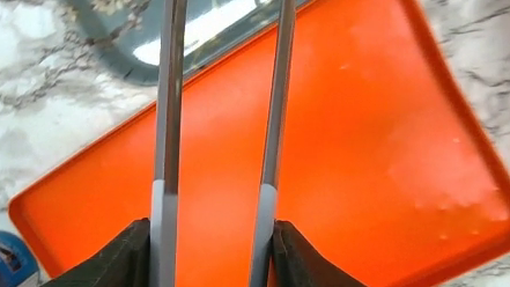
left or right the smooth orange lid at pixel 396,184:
right
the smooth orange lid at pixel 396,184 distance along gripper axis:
107 mm
